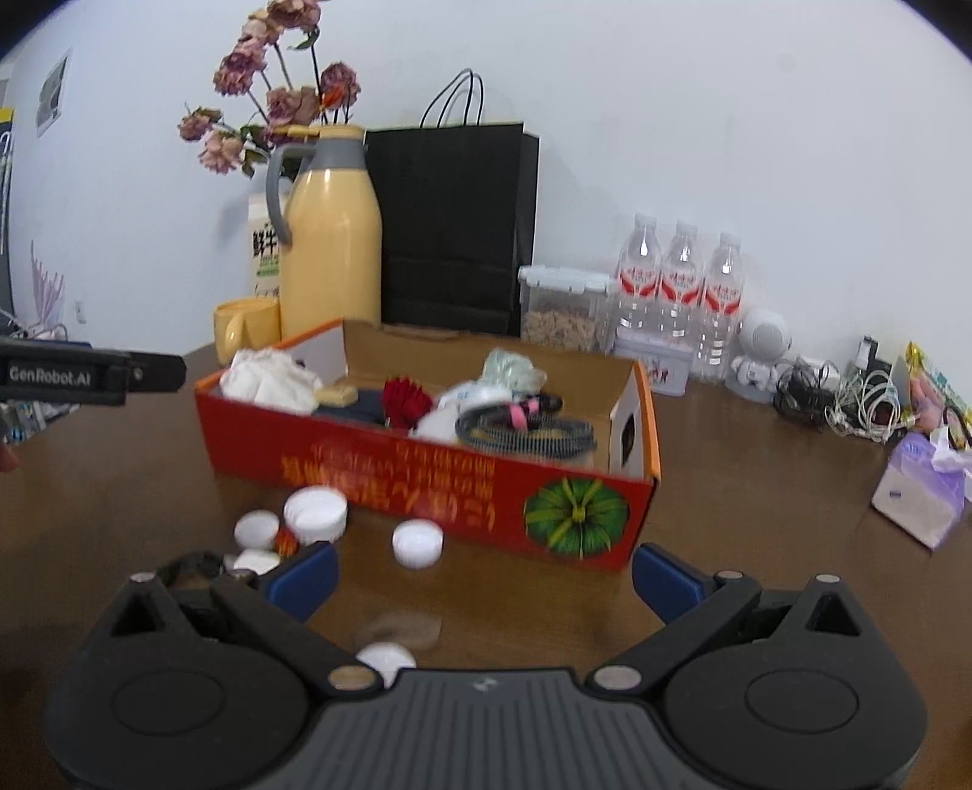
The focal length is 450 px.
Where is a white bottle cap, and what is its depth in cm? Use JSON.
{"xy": [417, 541], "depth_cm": 26.5}
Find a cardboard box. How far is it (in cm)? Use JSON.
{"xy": [568, 511], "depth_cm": 24.9}
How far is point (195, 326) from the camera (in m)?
0.942
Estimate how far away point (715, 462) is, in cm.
40.4
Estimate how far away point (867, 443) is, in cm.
48.4
